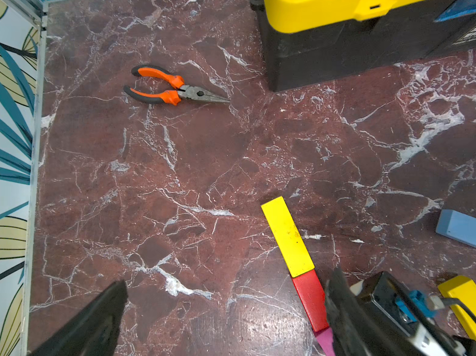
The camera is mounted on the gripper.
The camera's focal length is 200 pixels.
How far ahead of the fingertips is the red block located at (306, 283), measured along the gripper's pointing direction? About 10.1 cm.
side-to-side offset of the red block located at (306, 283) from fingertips That's 9.9 cm to the right.
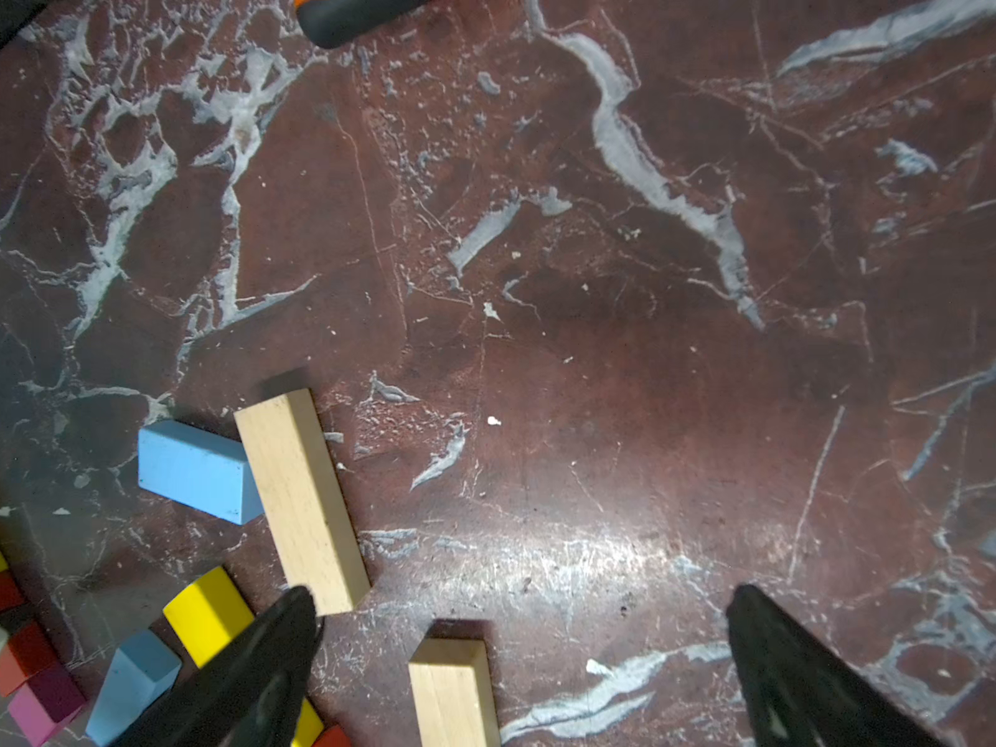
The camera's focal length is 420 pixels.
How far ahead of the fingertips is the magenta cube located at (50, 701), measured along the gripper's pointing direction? About 7.1 cm.
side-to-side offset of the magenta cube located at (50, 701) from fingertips That's 27.2 cm to the left.
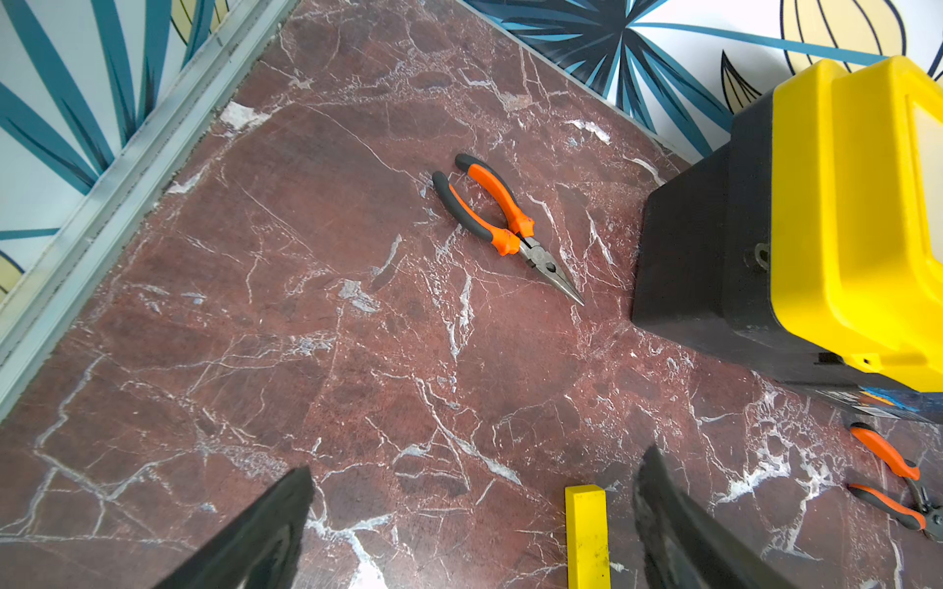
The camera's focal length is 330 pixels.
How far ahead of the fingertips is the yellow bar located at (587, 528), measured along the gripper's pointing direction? About 9.0 cm.
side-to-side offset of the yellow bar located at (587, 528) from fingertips That's 9.1 cm to the right.
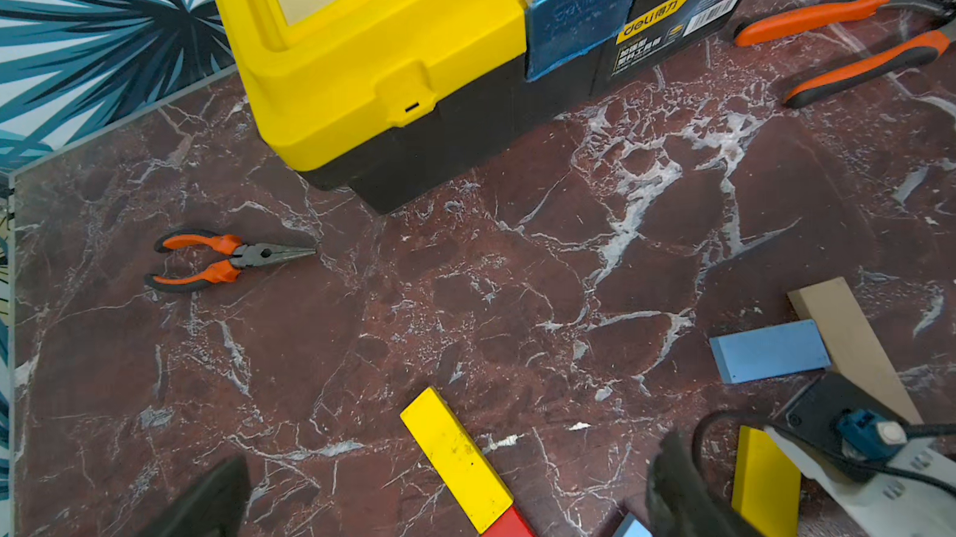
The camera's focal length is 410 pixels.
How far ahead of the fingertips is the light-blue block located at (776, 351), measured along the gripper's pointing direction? About 14.5 cm.
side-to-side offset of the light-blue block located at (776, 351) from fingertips That's 21.6 cm to the right.
